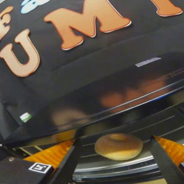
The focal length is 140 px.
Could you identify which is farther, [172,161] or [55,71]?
[55,71]

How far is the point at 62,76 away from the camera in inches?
27.17

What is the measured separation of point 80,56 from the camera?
634 mm

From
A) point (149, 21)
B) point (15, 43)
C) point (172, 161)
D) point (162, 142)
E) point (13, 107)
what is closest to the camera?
point (172, 161)

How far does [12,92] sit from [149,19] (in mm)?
918

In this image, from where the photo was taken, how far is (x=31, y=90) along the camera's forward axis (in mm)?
759

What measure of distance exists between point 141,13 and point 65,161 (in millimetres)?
675

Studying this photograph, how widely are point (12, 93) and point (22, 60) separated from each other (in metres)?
0.262

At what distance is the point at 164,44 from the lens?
54.0 centimetres

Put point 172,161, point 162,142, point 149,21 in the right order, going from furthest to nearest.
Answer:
1. point 149,21
2. point 162,142
3. point 172,161

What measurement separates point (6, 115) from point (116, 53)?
2.868 feet

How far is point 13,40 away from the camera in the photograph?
0.655 m

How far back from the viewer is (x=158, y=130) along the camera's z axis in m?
0.212

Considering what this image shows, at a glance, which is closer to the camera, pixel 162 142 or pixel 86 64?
pixel 162 142

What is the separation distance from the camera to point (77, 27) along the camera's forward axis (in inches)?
22.85

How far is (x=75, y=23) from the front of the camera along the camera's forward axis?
0.573m

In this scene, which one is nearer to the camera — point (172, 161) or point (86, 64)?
point (172, 161)

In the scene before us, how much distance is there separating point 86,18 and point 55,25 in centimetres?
15.8

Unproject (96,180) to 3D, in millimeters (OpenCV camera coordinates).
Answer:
(0, 170, 182)

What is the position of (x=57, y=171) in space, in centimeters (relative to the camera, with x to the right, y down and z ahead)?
(-2.8, 6.6, 8.3)

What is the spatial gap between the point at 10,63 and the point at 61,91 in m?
0.396

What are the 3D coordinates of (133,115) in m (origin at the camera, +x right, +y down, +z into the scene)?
(0.034, 0.023, 0.108)

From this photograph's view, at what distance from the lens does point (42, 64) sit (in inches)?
26.86
